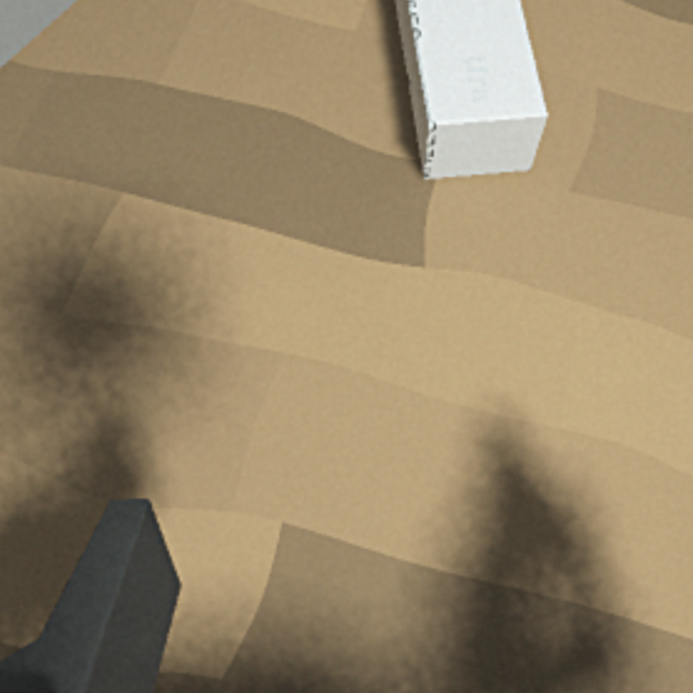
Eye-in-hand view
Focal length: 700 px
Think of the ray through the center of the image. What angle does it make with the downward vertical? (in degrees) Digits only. 23
